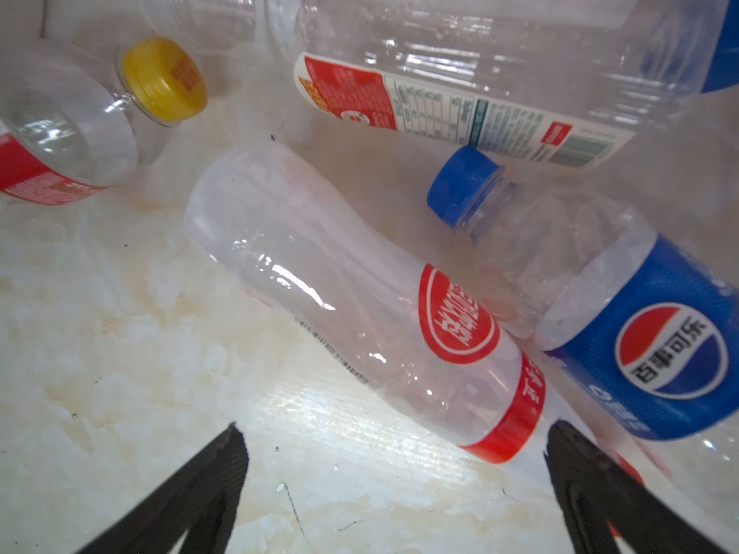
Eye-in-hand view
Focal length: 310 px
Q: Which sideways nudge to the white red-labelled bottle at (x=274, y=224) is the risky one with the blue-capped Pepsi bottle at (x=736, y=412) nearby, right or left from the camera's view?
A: right
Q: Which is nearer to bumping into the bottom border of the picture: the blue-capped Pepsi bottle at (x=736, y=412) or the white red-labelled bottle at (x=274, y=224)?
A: the blue-capped Pepsi bottle
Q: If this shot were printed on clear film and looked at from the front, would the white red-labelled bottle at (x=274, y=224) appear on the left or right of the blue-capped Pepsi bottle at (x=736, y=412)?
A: left
